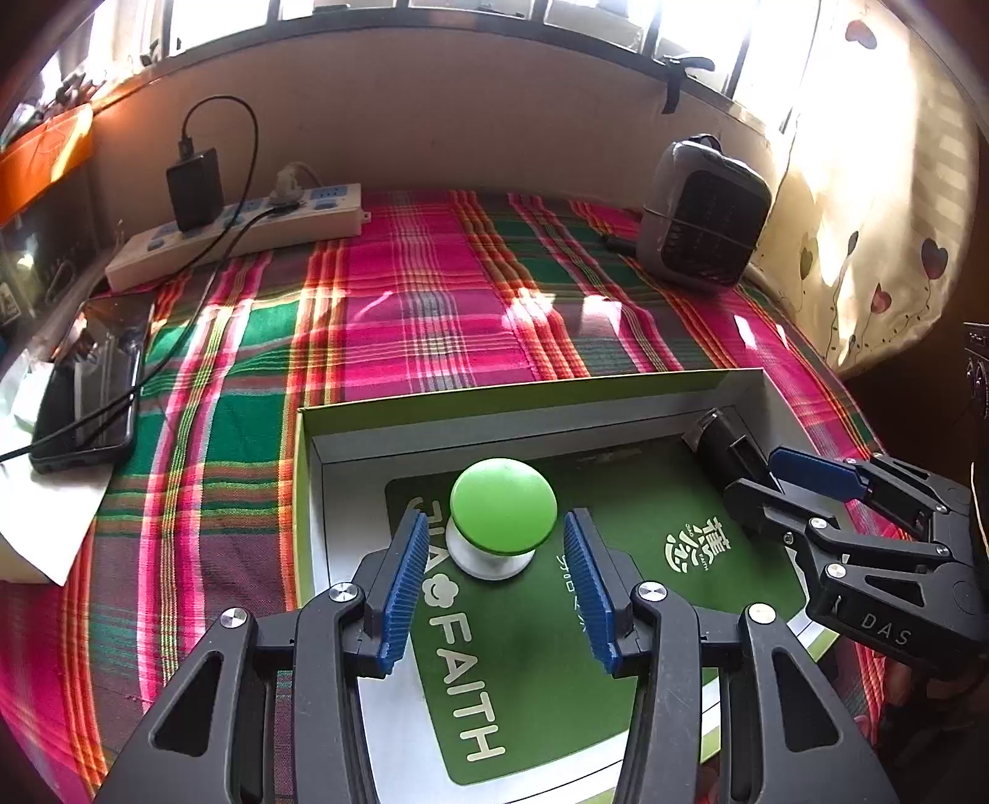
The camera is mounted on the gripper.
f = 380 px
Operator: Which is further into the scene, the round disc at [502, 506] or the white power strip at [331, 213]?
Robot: The white power strip
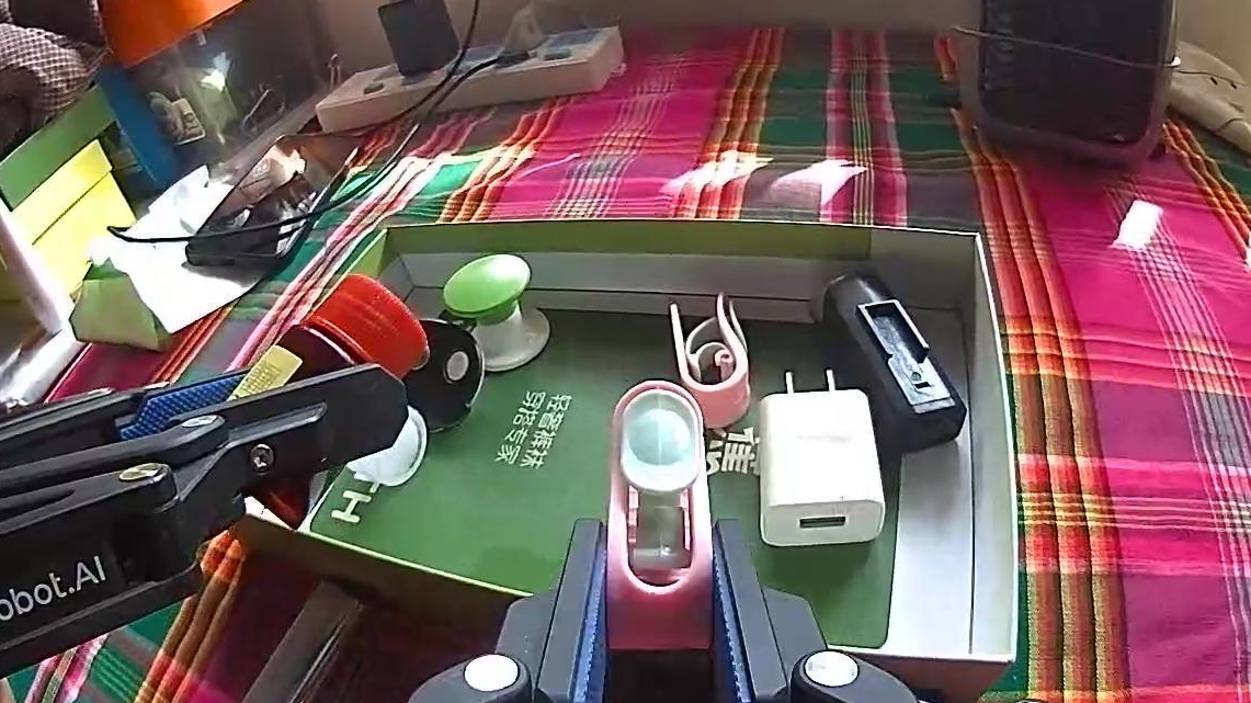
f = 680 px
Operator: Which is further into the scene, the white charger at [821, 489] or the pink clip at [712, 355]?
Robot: The pink clip
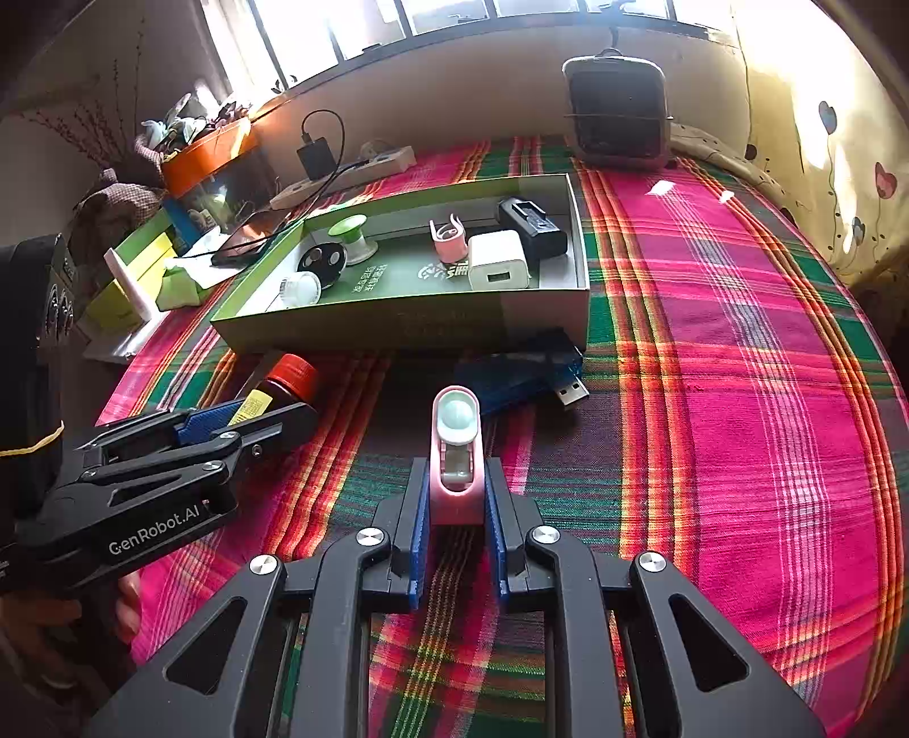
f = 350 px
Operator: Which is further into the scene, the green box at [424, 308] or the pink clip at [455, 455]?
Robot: The green box
